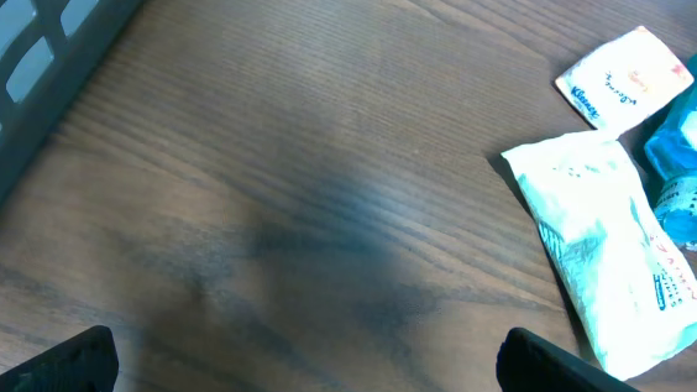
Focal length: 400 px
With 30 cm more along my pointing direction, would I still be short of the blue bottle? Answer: no
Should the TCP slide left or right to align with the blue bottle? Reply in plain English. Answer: Going by the photo, right.
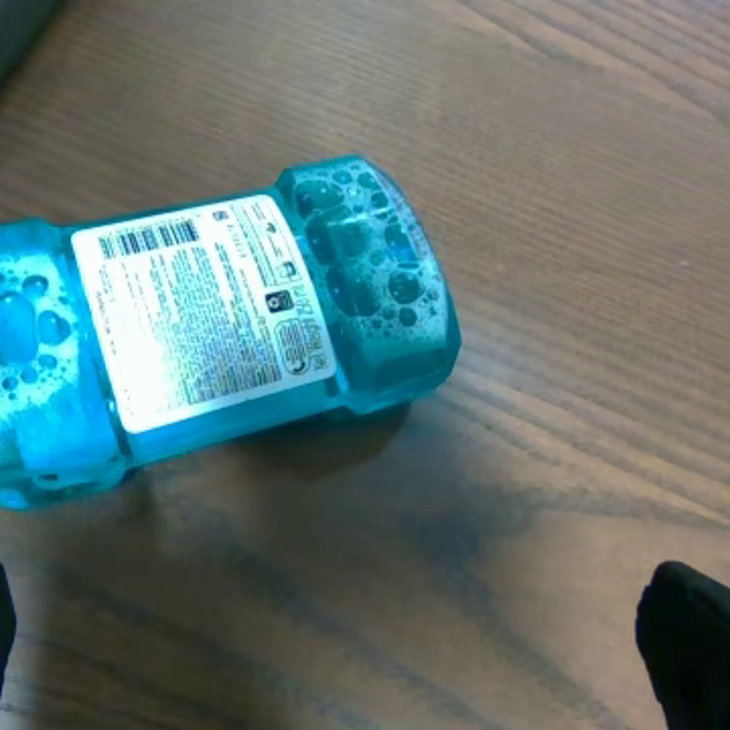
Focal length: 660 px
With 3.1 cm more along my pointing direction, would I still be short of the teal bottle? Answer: yes
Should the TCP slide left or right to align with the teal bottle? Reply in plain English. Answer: Going by the photo, left.
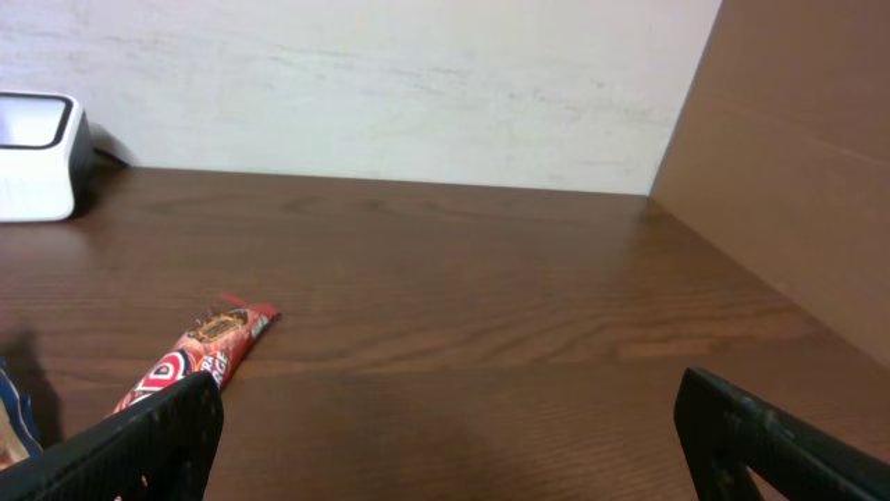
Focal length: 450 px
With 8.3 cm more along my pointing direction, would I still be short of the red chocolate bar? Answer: yes
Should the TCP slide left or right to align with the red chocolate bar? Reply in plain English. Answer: Going by the photo, left.
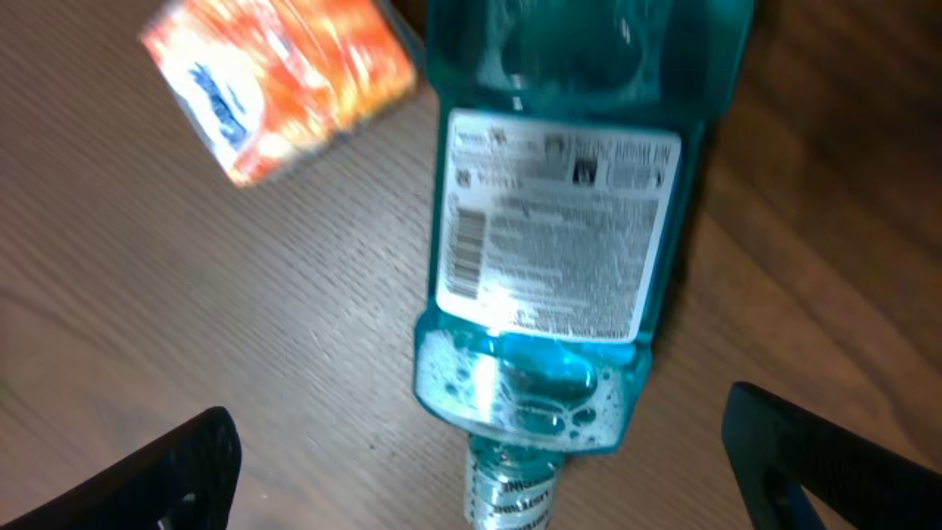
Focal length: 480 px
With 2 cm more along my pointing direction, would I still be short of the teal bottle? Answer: yes
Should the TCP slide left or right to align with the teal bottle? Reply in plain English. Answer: Going by the photo, right.
